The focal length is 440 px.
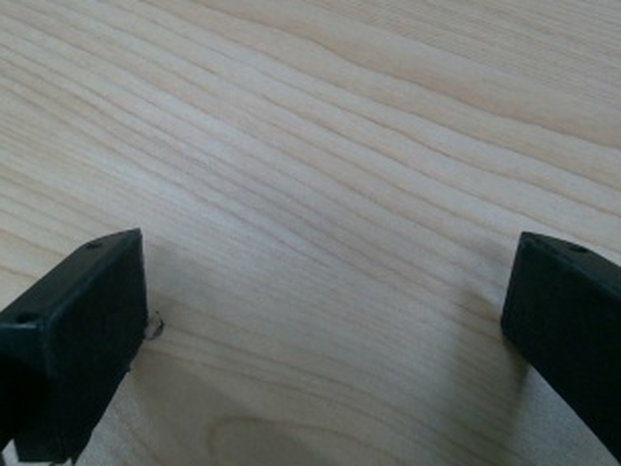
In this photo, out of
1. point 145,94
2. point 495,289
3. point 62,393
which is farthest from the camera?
point 145,94

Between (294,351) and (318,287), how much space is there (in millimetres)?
16

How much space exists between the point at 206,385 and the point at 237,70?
0.311ft

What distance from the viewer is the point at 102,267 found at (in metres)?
0.07

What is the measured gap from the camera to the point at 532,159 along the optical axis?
0.13m

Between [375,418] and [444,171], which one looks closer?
[375,418]

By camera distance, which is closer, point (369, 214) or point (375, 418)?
point (375, 418)

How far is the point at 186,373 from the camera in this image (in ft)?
0.32

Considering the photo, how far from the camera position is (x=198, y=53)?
140mm

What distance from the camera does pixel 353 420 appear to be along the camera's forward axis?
3.72 inches

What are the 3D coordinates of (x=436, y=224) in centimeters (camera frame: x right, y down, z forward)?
(3.2, -0.2, 11.7)

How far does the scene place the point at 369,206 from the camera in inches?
4.67

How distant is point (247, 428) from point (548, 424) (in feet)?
0.21

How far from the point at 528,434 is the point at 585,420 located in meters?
0.03

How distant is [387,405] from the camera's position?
0.10 meters

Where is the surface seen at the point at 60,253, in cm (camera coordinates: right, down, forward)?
(-6.3, 0.5, 10.7)

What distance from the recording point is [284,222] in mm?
115

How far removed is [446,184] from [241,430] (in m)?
0.08

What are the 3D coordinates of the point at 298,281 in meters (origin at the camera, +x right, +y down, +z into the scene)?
(-0.003, 0.012, 0.108)

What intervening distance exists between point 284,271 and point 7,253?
0.07 metres

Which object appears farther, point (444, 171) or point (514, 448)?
point (444, 171)

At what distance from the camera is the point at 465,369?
101 mm

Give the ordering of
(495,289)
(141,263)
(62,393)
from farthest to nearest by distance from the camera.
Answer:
(495,289)
(141,263)
(62,393)
